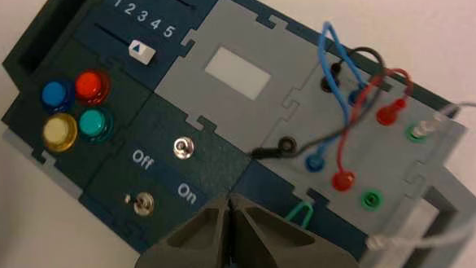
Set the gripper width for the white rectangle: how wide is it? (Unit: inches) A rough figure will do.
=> 1 inch
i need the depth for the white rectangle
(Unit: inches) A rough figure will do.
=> 11 inches
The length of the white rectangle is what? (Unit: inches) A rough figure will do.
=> 2 inches
